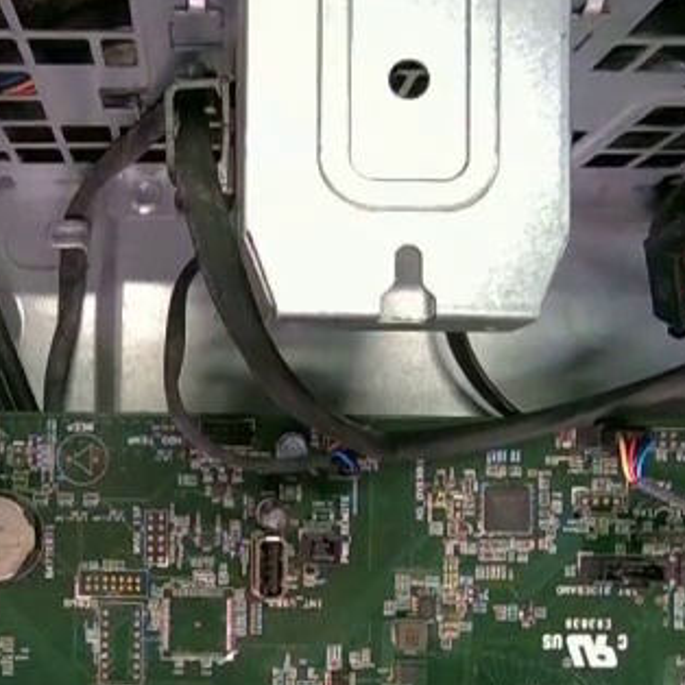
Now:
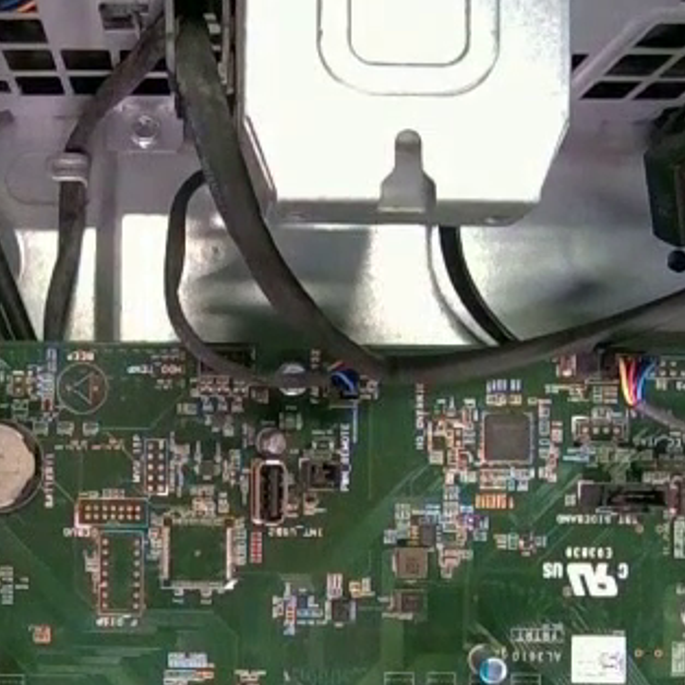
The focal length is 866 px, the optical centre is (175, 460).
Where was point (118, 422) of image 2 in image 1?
[119, 493]
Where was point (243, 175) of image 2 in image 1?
[242, 284]
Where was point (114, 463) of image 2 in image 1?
[114, 534]
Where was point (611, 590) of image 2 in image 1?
[611, 661]
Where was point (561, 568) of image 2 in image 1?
[561, 639]
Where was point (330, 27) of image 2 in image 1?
[330, 142]
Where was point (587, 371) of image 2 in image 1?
[587, 444]
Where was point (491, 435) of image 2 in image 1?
[491, 506]
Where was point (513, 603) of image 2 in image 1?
[513, 674]
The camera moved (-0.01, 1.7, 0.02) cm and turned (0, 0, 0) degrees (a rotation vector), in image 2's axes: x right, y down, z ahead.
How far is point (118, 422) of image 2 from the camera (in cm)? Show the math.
Match in image 1: (119, 493)
Lens distortion: small
With the camera's turn undone = (119, 493) rotated by (0, 0, 0) degrees = (119, 493)
Shift in y = 493 - 422 = 71 px
Pixels from centre = 493 - 460 = 33 px
Depth = (focal length * move down - pixels from centre * move ahead) / shift = (866 * 1.7 - 33 * 0.02) / 71 = (1472.2 - 0.66) / 71 = 1471.54 / 71 = 20.7 cm
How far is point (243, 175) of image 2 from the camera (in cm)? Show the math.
Match in image 1: (242, 284)
Lens distortion: small
With the camera's turn undone = (242, 284) rotated by (0, 0, 0) degrees = (242, 284)
Shift in y = 284 - 175 = 109 px
Pixels from centre = 284 - 460 = -176 px
Depth = (focal length * move down - pixels from centre * move ahead) / shift = (866 * 1.7 - (-176) * 0.02) / 109 = (1472.2 - (-3.52)) / 109 = 1475.72 / 109 = 13.5 cm
